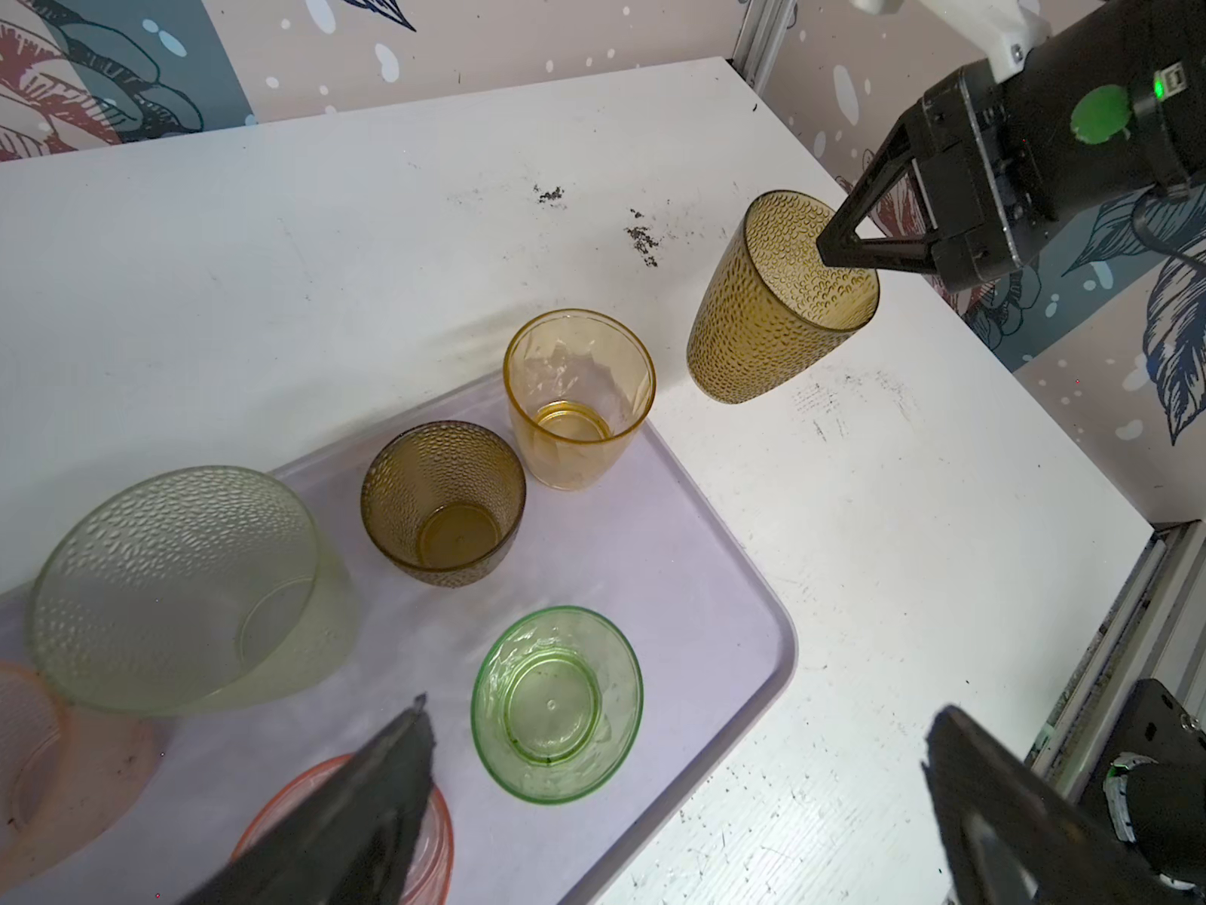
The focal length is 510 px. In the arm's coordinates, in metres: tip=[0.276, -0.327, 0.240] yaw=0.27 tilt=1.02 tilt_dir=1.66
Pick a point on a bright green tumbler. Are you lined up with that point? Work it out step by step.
Bright green tumbler: at (558, 702)
Where the gripper would land, going straight down: (561, 751)
Error right in the picture ≈ -0.004 m
Error up in the picture ≈ 0.023 m
Picture right, in the arm's axes = (cos(yaw), sin(yaw)) = (cos(0.27), sin(0.27)) = (0.964, 0.267)
Picture up, in the arm's axes = (-sin(yaw), cos(yaw)) = (-0.267, 0.964)
Move = error right * picture right + error up * picture up = -0.004 * (0.964, 0.267) + 0.023 * (-0.267, 0.964) = (-0.010, 0.021) m
Target = tip + move = (0.276, -0.327) + (-0.010, 0.021) = (0.266, -0.306) m
Distance to move = sqrt((-0.010)^2 + 0.021^2) = 0.023 m
Lined up (within 0.02 m)? 0.023 >= 0.02, so no
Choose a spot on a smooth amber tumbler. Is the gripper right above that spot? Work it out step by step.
Smooth amber tumbler: at (576, 400)
Where the gripper would land, going straight down: (561, 751)
Error right in the picture ≈ -0.010 m (measured in the arm's xy plane; from this camera angle, the point appears right of the landing spot)
Error up in the picture ≈ 0.206 m
Picture right, in the arm's axes = (cos(yaw), sin(yaw)) = (cos(0.27), sin(0.27)) = (0.964, 0.267)
Picture up, in the arm's axes = (-sin(yaw), cos(yaw)) = (-0.267, 0.964)
Move = error right * picture right + error up * picture up = -0.010 * (0.964, 0.267) + 0.206 * (-0.267, 0.964) = (-0.065, 0.196) m
Target = tip + move = (0.276, -0.327) + (-0.065, 0.196) = (0.211, -0.131) m
Distance to move = sqrt((-0.065)^2 + 0.196^2) = 0.206 m
Lined up (within 0.02 m)? 0.206 >= 0.02, so no
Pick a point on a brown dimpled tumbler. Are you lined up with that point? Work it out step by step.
Brown dimpled tumbler: at (442, 502)
Where the gripper would land, going straight down: (561, 751)
Error right in the picture ≈ -0.085 m
Error up in the picture ≈ 0.125 m
Picture right, in the arm's axes = (cos(yaw), sin(yaw)) = (cos(0.27), sin(0.27)) = (0.964, 0.267)
Picture up, in the arm's axes = (-sin(yaw), cos(yaw)) = (-0.267, 0.964)
Move = error right * picture right + error up * picture up = -0.085 * (0.964, 0.267) + 0.125 * (-0.267, 0.964) = (-0.115, 0.098) m
Target = tip + move = (0.276, -0.327) + (-0.115, 0.098) = (0.161, -0.229) m
Distance to move = sqrt((-0.115)^2 + 0.098^2) = 0.151 m
Lined up (within 0.02 m)? 0.151 >= 0.02, so no
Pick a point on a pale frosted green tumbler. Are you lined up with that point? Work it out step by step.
Pale frosted green tumbler: at (185, 587)
Where the gripper would land, going straight down: (561, 751)
Error right in the picture ≈ -0.167 m
Error up in the picture ≈ 0.057 m
Picture right, in the arm's axes = (cos(yaw), sin(yaw)) = (cos(0.27), sin(0.27)) = (0.964, 0.267)
Picture up, in the arm's axes = (-sin(yaw), cos(yaw)) = (-0.267, 0.964)
Move = error right * picture right + error up * picture up = -0.167 * (0.964, 0.267) + 0.057 * (-0.267, 0.964) = (-0.176, 0.010) m
Target = tip + move = (0.276, -0.327) + (-0.176, 0.010) = (0.100, -0.317) m
Distance to move = sqrt((-0.176)^2 + 0.010^2) = 0.176 m
Lined up (within 0.02 m)? 0.176 >= 0.02, so no
